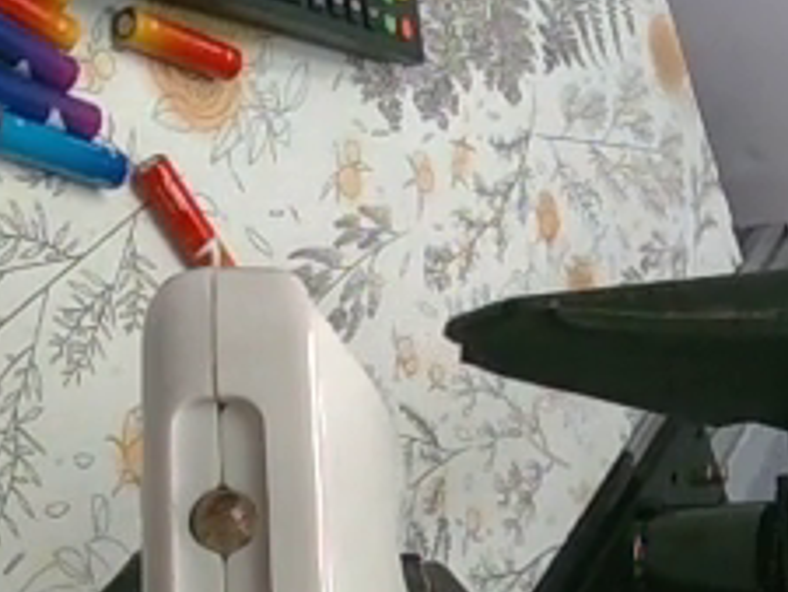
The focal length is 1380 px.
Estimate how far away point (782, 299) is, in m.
0.165
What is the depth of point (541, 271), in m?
0.551
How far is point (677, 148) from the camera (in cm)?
68.5
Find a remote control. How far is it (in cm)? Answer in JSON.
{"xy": [257, 460], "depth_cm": 10.6}
